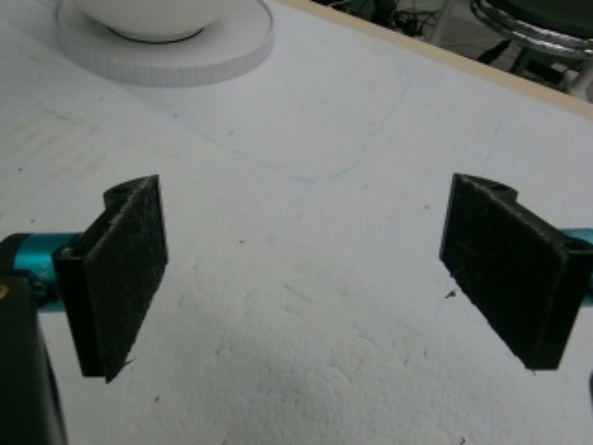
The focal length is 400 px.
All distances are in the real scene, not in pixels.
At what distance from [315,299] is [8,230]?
14.6 centimetres

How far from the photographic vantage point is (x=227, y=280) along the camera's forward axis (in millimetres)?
181

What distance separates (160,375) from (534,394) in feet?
0.495

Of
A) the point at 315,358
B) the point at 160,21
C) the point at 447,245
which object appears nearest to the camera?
the point at 447,245

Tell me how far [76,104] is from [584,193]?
324 mm

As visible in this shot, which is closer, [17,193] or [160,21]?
[17,193]

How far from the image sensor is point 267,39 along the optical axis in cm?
30.8

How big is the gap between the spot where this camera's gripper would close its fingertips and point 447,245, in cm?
4.2

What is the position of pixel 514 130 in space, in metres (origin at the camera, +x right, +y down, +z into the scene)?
(0.156, -0.066, 0.297)

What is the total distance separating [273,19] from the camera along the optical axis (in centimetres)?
33.2

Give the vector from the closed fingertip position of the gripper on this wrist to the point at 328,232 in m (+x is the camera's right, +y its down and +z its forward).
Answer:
(0.014, -0.001, 0.096)

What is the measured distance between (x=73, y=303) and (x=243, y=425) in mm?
96

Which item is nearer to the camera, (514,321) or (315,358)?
(514,321)

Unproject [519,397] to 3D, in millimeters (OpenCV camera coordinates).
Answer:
(90, 71, 168)

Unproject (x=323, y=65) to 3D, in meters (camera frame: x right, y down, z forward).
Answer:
(0.021, -0.123, 0.317)

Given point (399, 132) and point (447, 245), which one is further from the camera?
point (399, 132)

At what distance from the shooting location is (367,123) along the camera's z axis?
276 mm

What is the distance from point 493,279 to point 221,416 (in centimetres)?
10.5

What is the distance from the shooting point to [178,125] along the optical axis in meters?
0.245

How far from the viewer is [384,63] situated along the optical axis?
0.333m

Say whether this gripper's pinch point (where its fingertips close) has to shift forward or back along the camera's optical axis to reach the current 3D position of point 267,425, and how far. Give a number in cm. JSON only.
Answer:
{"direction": "forward", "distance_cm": 3.2}

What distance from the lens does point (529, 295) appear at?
85 millimetres

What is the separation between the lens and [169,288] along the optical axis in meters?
0.174

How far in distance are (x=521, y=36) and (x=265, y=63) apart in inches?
29.62

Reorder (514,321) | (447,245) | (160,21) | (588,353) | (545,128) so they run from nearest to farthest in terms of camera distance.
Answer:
1. (514,321)
2. (447,245)
3. (588,353)
4. (160,21)
5. (545,128)

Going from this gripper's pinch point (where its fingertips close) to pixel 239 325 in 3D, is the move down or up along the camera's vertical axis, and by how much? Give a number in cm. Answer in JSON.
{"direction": "down", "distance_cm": 3.7}

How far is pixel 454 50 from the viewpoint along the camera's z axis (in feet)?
5.965
